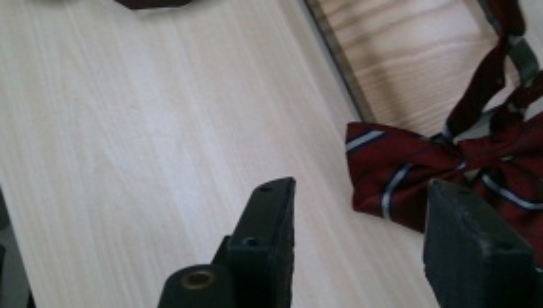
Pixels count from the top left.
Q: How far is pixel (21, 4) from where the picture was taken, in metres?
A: 0.319 metres
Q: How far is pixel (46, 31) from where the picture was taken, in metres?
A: 0.309 metres
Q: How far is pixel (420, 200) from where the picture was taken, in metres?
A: 0.211 metres
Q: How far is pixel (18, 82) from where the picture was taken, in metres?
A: 0.305 metres
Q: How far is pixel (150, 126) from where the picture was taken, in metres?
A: 0.278 metres
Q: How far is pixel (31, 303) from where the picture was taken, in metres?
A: 0.338 metres
